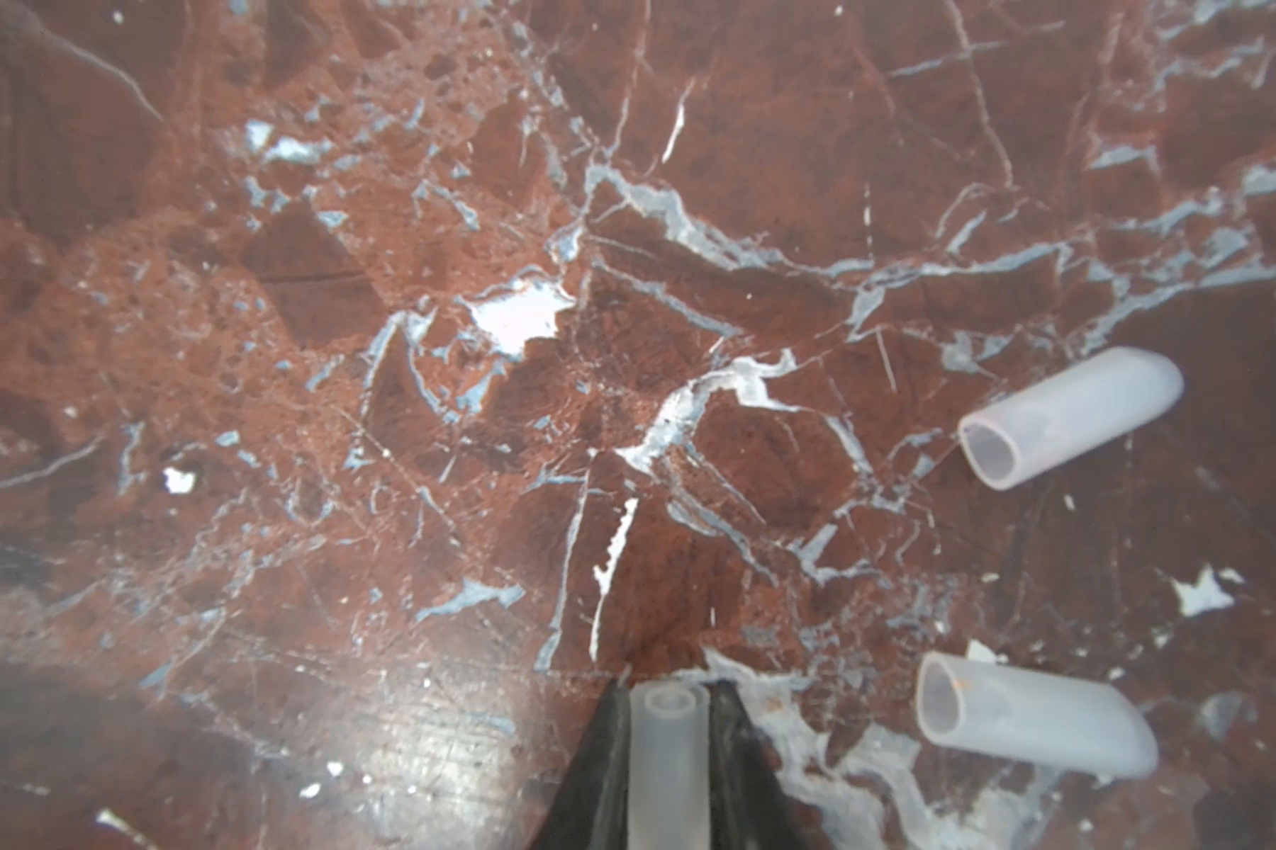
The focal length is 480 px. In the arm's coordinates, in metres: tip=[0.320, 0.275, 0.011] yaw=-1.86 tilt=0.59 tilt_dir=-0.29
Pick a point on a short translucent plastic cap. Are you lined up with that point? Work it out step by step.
Short translucent plastic cap: at (668, 766)
Going straight down, the gripper lands at: (668, 700)
Offset right in the picture ≈ 0.000 m
Offset up in the picture ≈ -0.009 m
Picture right, in the arm's axes = (cos(yaw), sin(yaw)) = (cos(-1.86), sin(-1.86)) = (-0.285, -0.958)
Picture up, in the arm's axes = (-sin(yaw), cos(yaw)) = (0.958, -0.285)
Move = offset right × picture right + offset up × picture up = 0.000 × (-0.285, -0.958) + (-0.009) × (0.958, -0.285) = (-0.009, 0.003) m
New position = tip + move = (0.320, 0.275) + (-0.009, 0.003) = (0.311, 0.278) m
Distance to move = √((-0.009)² + 0.003²) = 0.009 m
Lined up (within 0.02 m)? 0.009 < 0.02, so yes
